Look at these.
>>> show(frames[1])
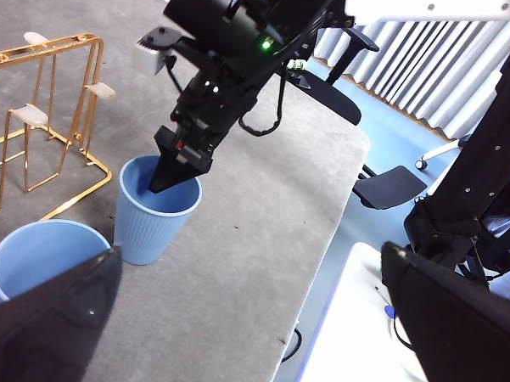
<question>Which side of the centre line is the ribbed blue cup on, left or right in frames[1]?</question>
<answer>left</answer>
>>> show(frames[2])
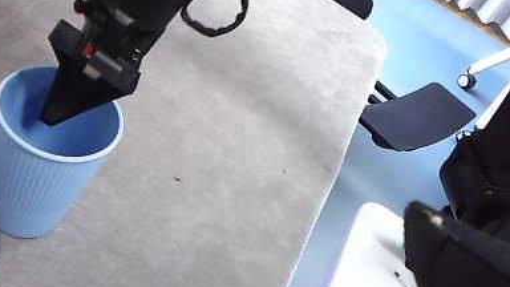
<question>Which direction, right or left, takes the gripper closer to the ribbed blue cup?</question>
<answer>left</answer>
